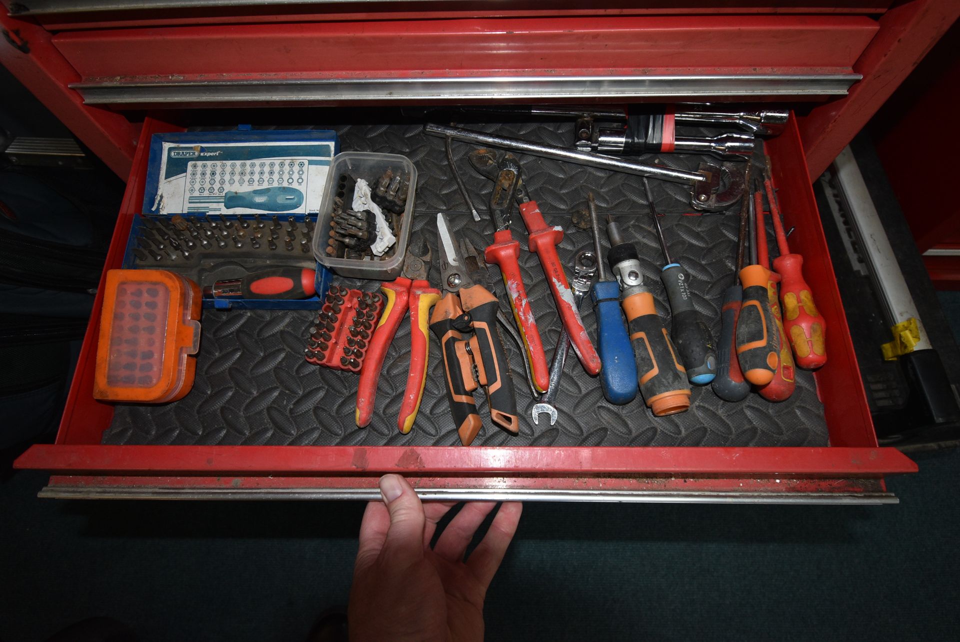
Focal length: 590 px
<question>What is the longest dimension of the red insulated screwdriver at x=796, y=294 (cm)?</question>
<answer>16.0 centimetres</answer>
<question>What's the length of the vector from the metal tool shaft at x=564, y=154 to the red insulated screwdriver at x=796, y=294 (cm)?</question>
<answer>22.2 centimetres</answer>
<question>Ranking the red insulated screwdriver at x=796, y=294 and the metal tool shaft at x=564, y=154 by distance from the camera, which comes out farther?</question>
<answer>the metal tool shaft</answer>
